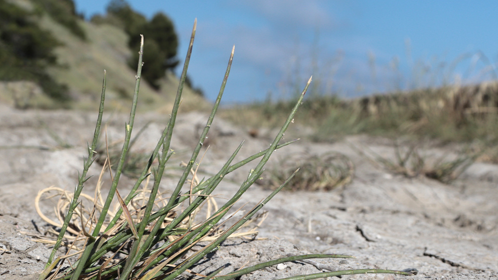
Query: What is the longest dimension of the dry grass patch in background at 426,163? A rough figure will do.
Result: around 0.2 metres
Query: Let me know the depth of the dry grass patch in background at 426,163. A rough figure will do.
Result: Roughly 1.3 metres.
